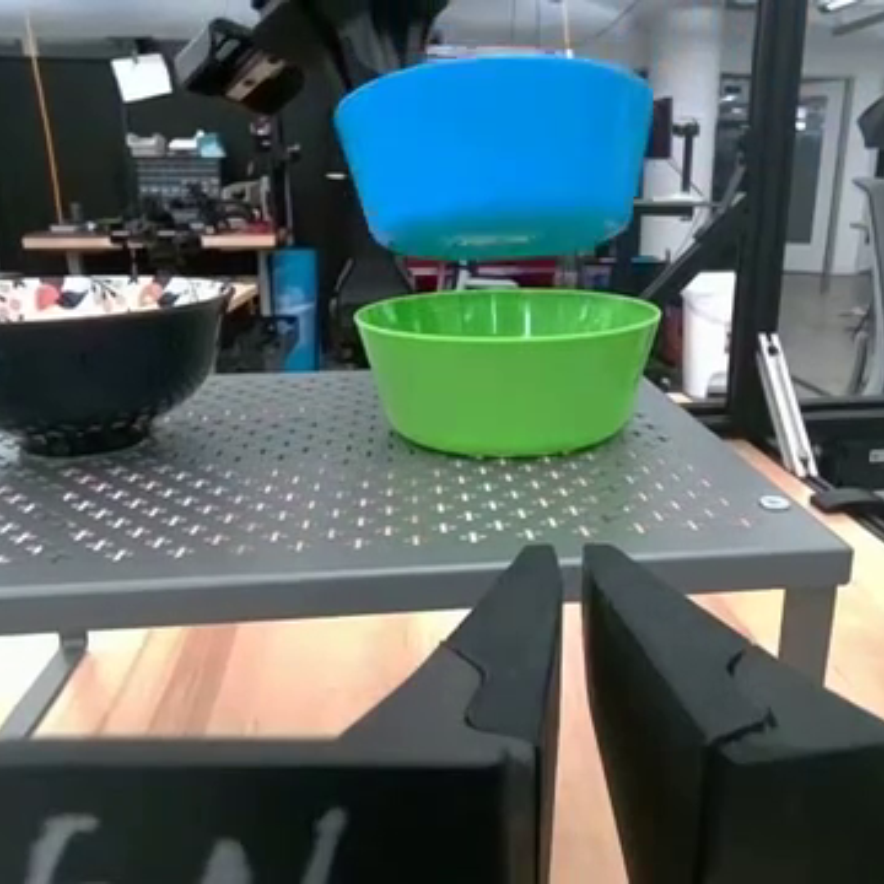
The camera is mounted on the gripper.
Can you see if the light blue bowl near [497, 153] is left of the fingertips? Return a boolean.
true
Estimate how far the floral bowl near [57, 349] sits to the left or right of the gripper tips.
left: 14.9cm
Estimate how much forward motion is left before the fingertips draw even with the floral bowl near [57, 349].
~14.4cm
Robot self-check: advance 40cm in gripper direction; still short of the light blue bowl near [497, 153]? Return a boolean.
false
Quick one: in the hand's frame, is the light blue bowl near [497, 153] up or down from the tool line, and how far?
up: 5.8cm
